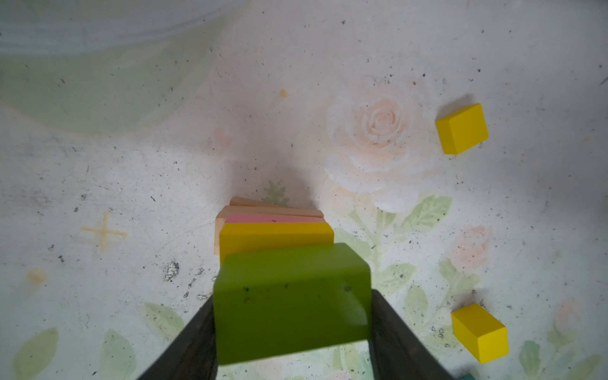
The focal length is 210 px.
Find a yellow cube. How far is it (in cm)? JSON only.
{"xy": [480, 331], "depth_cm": 20.0}
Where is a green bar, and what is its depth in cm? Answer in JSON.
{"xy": [292, 297], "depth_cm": 8.0}
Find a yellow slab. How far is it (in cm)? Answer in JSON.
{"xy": [243, 238], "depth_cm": 11.0}
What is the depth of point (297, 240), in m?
0.11
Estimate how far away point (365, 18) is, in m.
0.17
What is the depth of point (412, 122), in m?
0.19
